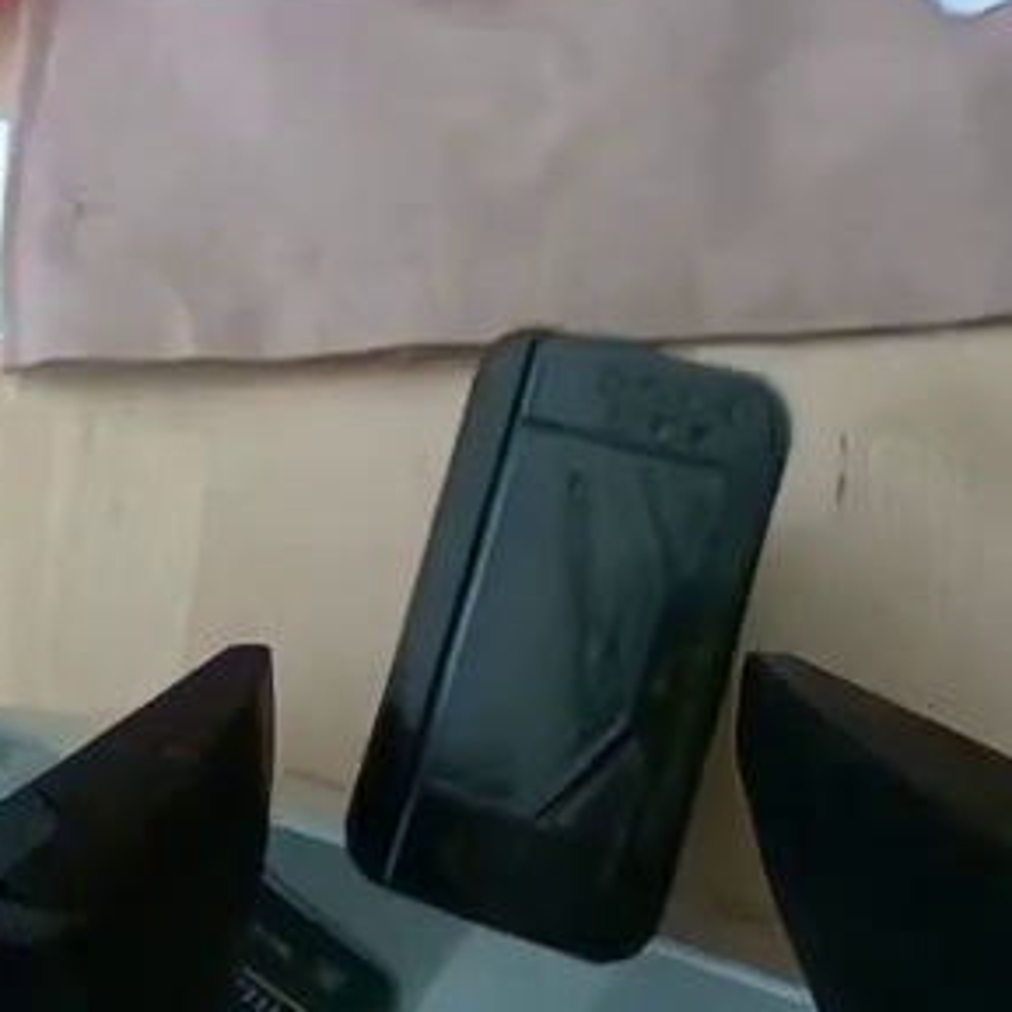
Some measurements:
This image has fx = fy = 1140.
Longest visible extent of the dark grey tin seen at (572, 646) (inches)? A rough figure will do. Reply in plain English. The actual length of the dark grey tin seen at (572, 646) is close to 2 inches.
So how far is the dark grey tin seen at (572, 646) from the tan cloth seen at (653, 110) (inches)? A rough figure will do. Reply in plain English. The distance from the dark grey tin seen at (572, 646) to the tan cloth seen at (653, 110) is 5 inches.
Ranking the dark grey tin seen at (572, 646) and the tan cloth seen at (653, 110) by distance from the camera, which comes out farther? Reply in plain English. Of the dark grey tin seen at (572, 646) and the tan cloth seen at (653, 110), the one farther from the camera is the tan cloth.
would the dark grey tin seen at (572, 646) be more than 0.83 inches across yes
